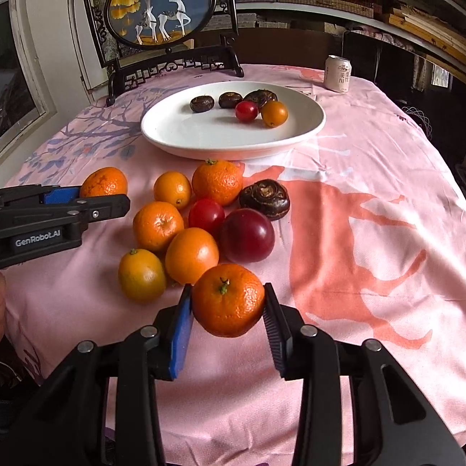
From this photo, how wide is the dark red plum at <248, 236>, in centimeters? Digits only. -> 4
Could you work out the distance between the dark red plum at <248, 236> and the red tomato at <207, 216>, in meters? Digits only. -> 0.04
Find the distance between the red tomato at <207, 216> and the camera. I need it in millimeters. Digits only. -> 165
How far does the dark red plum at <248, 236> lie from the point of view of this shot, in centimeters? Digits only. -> 14
